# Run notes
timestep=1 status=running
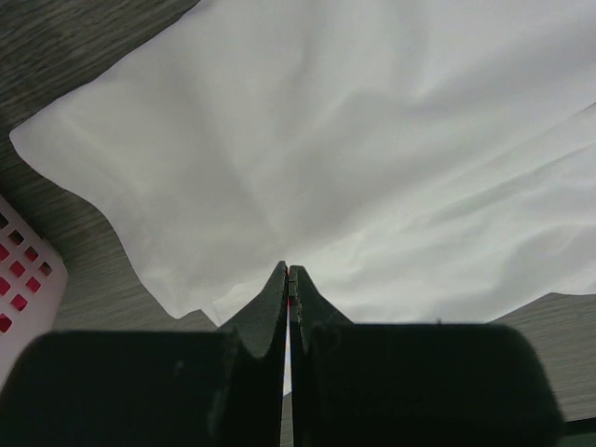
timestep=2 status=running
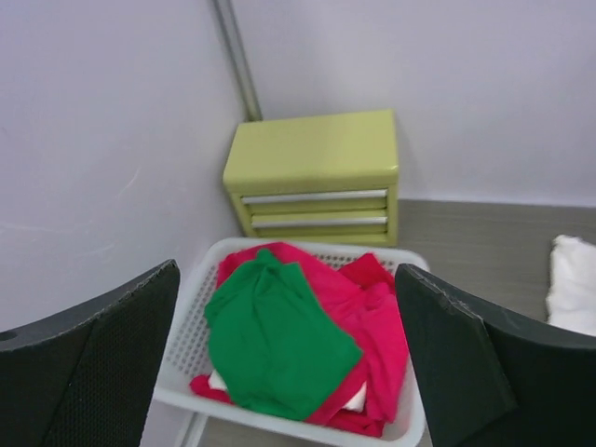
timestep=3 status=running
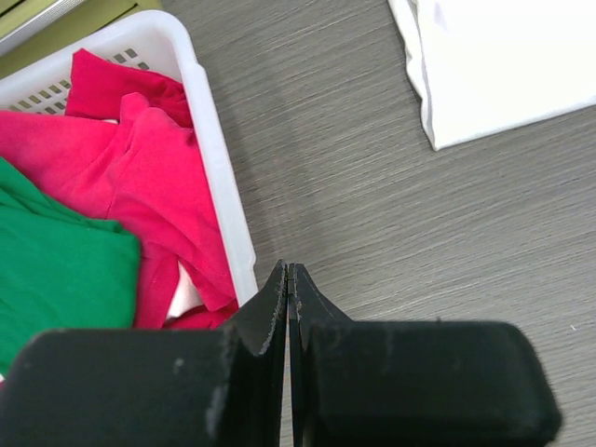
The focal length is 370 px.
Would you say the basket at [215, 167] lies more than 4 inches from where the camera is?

yes

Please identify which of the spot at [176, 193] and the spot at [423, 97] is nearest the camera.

spot at [176, 193]

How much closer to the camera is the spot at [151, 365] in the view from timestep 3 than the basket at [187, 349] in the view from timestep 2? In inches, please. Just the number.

19.7

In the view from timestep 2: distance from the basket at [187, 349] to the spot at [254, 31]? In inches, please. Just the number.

20.1

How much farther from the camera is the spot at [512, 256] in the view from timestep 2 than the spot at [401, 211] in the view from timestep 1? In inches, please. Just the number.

16.9

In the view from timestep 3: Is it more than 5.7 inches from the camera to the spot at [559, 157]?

yes

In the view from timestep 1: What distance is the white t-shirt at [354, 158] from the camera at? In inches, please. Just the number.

6.7

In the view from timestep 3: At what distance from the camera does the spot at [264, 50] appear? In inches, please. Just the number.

14.0

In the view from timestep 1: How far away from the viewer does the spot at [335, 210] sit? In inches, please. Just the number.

7.1

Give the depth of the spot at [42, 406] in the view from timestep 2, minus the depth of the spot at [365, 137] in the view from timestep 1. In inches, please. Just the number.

-3.8

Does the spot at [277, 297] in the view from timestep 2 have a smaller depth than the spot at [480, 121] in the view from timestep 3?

no

